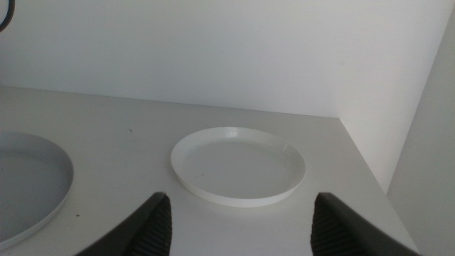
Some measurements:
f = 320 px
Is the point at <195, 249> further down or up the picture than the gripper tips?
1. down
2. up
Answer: 1. down
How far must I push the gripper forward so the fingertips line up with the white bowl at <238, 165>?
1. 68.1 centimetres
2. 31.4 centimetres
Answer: 2. 31.4 centimetres
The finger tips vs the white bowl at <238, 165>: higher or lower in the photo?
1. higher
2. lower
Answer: 2. lower
